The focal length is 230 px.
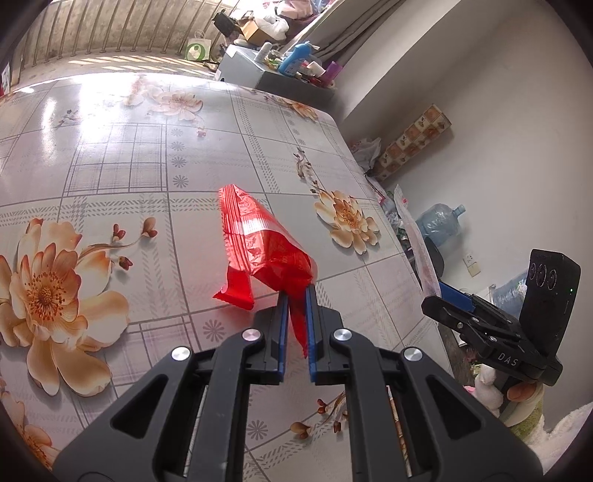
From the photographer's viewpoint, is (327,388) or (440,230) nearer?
(327,388)

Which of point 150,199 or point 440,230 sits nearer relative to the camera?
point 150,199

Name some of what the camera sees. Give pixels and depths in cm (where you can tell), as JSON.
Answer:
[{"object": "flowered table", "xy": [111, 167], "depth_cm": 13.9}, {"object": "water jug", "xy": [439, 223]}, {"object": "red plastic wrapper", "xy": [259, 245], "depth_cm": 9.9}, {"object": "clear bag", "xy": [417, 241]}]

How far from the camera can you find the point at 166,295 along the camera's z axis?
0.125 meters

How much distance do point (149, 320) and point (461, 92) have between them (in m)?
1.983

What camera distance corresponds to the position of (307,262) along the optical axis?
0.114m

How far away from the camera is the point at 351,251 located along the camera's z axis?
0.839 ft

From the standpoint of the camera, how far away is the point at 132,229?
13.1 centimetres

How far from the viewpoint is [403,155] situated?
1429 millimetres

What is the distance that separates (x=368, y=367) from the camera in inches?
2.43

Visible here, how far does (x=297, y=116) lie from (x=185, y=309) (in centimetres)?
36.9

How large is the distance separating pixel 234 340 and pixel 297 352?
9.5 cm

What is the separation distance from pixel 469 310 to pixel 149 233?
303 mm

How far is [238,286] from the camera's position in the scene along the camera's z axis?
0.144 m

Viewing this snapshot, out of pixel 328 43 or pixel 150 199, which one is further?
pixel 328 43

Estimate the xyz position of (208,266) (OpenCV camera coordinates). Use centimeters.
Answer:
(-6.4, 2.2, 15.3)

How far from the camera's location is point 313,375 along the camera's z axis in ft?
0.216

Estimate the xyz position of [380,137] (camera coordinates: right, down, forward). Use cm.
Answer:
(62.2, -74.1, 153.0)
